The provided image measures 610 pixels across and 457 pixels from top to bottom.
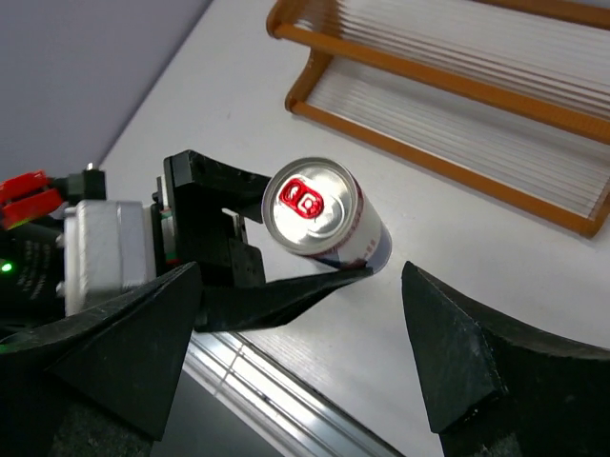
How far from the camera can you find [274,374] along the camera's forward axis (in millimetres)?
545

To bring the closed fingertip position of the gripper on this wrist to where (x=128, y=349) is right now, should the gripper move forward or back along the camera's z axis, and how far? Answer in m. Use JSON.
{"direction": "back", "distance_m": 0.056}

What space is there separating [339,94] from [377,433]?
0.528 m

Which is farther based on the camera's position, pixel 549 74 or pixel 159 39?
pixel 159 39

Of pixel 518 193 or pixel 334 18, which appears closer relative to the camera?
pixel 518 193

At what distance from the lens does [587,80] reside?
20.36 inches

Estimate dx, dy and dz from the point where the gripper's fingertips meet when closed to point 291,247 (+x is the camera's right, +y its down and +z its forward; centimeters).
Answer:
(-0.6, -0.8, 4.3)

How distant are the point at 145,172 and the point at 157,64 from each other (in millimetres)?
251

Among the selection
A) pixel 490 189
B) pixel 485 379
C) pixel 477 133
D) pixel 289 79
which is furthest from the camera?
pixel 289 79

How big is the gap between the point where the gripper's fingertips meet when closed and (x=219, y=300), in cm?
6.1

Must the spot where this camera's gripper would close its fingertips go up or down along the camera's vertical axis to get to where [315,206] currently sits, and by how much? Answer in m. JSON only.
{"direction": "up", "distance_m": 0.029}

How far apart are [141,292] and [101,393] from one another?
3.2 cm

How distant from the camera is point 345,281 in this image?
240 mm

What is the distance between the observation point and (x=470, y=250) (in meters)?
0.514

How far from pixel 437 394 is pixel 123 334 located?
0.280ft

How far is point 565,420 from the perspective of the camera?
0.056 m

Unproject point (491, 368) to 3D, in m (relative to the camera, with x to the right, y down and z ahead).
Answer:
(0.035, 0.028, 0.072)

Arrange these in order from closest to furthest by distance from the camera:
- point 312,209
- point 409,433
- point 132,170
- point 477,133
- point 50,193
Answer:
point 50,193, point 312,209, point 409,433, point 477,133, point 132,170

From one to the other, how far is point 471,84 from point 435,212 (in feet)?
0.617

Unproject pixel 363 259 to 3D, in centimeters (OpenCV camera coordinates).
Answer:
(3.1, 2.0, 23.0)

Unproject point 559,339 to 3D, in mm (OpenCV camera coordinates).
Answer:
(52, 24, 79)

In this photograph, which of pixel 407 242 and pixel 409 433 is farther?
pixel 407 242

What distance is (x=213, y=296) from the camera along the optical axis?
7.37 inches

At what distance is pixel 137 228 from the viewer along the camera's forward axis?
0.155 m

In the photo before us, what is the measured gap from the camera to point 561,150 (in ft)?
1.685

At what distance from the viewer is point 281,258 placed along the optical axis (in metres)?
0.596

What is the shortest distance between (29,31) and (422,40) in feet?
2.082
